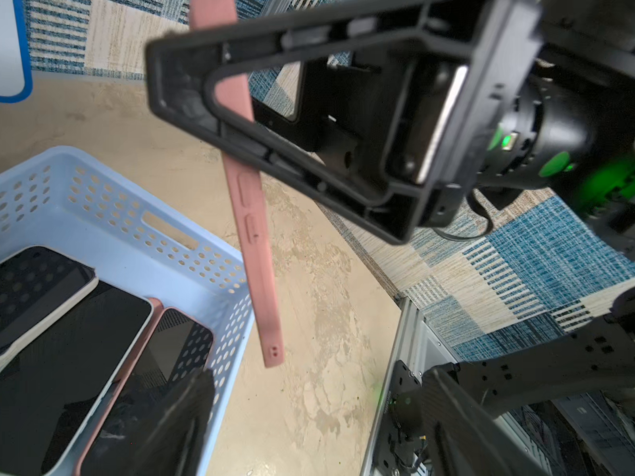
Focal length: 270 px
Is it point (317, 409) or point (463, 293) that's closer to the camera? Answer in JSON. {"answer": "point (317, 409)"}
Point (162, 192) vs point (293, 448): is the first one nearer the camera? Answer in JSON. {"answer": false}
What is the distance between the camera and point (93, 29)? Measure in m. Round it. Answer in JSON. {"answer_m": 0.41}
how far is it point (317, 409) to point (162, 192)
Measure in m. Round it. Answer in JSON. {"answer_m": 0.38}
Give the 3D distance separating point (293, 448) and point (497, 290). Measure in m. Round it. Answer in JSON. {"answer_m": 0.52}
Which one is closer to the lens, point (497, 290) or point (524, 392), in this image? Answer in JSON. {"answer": "point (524, 392)"}
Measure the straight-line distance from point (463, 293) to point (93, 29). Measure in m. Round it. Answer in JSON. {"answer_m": 0.85}
